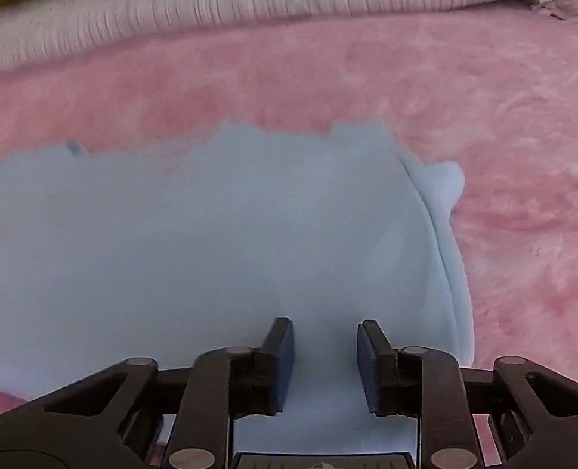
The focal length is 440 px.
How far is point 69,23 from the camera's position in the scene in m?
0.728

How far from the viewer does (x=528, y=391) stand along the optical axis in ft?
0.238

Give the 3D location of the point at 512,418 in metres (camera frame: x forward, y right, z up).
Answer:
(0.071, 0.041, -0.034)

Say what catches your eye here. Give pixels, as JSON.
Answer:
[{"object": "light blue garment", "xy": [157, 260]}]

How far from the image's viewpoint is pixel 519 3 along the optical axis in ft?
2.218

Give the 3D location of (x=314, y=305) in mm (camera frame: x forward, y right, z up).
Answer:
(159, 9, -25)

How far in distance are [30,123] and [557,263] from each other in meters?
0.679

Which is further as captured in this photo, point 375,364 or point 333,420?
point 333,420

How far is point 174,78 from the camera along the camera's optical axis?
0.587 meters

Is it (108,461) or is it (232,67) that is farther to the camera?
(232,67)

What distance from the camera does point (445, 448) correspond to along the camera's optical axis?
60 mm

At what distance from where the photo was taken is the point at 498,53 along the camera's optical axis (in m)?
0.500

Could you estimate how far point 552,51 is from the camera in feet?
1.684

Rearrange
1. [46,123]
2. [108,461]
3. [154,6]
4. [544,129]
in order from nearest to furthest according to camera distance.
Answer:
[108,461], [544,129], [46,123], [154,6]

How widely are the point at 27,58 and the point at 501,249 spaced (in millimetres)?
914

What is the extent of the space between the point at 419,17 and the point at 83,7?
63.4 cm

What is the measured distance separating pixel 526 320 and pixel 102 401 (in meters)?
0.170

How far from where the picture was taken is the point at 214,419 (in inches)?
2.79
